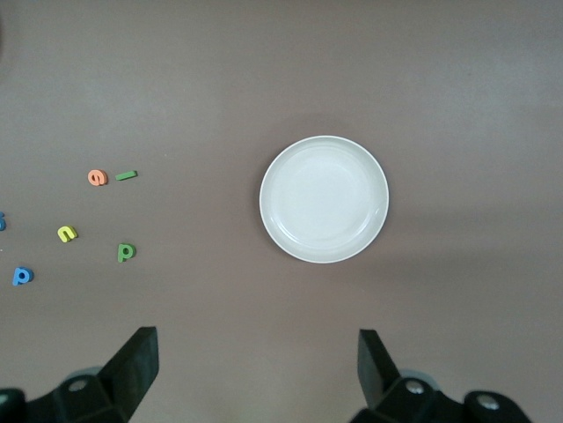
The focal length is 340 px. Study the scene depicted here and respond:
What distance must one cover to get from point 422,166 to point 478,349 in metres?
0.341

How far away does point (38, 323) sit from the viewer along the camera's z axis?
596mm

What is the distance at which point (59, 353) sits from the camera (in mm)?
608

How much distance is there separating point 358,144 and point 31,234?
0.558m

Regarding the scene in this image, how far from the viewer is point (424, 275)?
569mm

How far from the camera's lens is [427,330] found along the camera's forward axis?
1.932 ft

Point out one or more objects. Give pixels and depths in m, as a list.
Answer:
- beige plate (323, 198): 0.541 m

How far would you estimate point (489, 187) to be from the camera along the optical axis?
0.540m

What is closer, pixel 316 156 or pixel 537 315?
pixel 316 156

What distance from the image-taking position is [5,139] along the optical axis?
0.535 m

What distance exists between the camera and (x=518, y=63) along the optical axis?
0.504 meters

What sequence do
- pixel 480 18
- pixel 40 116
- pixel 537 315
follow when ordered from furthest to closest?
pixel 537 315
pixel 40 116
pixel 480 18

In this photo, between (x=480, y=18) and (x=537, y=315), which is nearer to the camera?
(x=480, y=18)

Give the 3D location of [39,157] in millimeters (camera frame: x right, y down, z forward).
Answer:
(-391, -89, 539)

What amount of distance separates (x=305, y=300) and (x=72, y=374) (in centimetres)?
44.9

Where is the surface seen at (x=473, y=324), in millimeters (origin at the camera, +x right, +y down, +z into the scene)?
(329, 194, 585)

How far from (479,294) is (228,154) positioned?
48.1cm

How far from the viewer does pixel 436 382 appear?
23.91 inches
